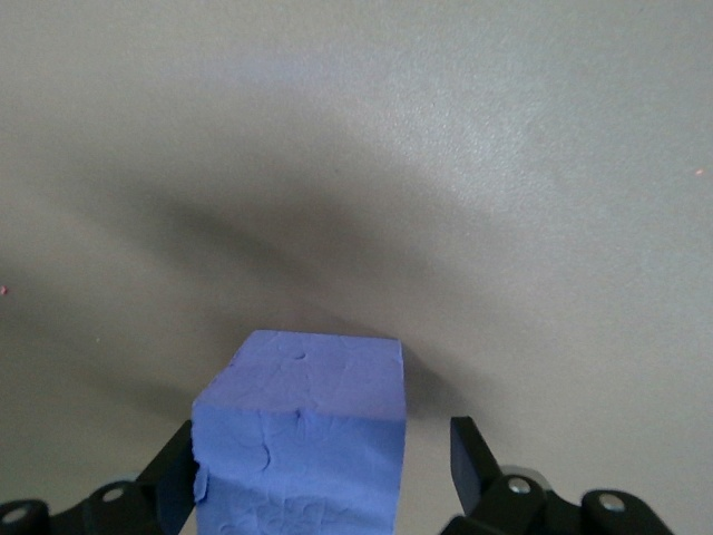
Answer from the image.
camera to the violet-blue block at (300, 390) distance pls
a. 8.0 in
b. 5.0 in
b. 5.0 in
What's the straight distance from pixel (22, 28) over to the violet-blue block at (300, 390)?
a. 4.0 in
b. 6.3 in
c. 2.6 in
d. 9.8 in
b. 6.3 in
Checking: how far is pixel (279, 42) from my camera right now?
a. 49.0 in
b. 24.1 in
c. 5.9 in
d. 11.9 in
c. 5.9 in
